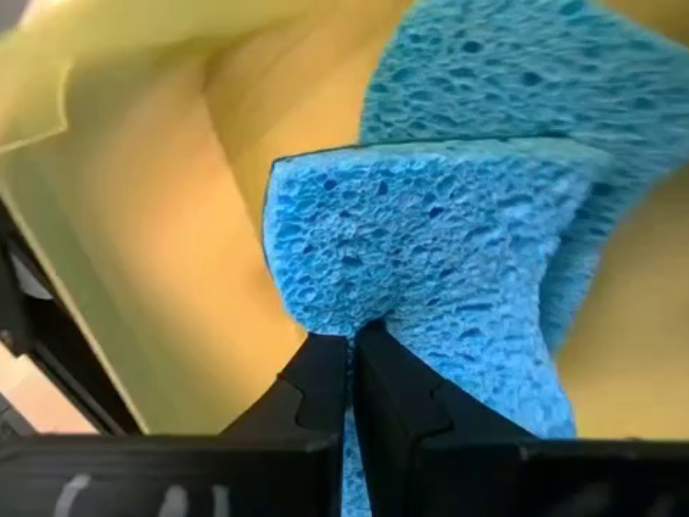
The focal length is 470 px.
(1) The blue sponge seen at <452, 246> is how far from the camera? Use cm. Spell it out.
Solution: ten centimetres
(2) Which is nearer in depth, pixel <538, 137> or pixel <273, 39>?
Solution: pixel <538, 137>
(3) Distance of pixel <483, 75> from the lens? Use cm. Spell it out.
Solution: ten centimetres
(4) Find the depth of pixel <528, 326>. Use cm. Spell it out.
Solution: eleven centimetres
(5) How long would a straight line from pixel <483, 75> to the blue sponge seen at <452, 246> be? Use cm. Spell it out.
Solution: three centimetres
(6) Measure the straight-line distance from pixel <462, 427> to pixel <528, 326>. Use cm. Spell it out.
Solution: five centimetres
